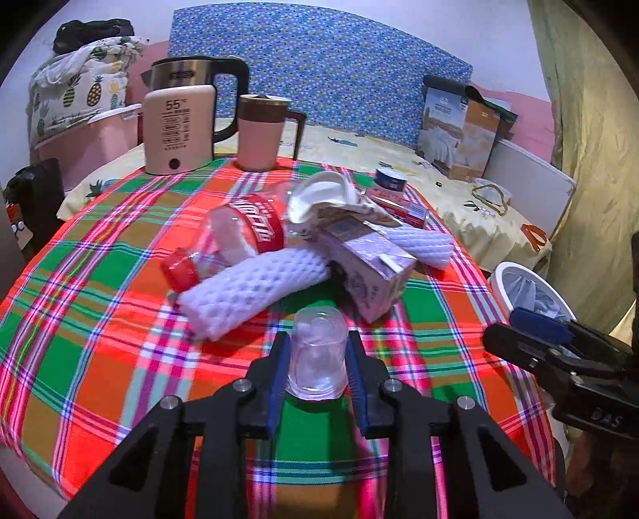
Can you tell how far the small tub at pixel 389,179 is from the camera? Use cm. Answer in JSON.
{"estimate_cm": 31.3}
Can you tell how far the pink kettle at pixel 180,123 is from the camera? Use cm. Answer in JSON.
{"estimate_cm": 30.2}
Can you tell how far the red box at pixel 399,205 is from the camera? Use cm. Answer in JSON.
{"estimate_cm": 26.8}
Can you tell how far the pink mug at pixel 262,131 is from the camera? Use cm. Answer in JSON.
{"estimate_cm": 34.9}
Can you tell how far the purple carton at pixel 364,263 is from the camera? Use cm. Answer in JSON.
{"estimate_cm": 16.1}
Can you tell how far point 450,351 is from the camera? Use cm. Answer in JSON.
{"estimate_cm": 17.7}
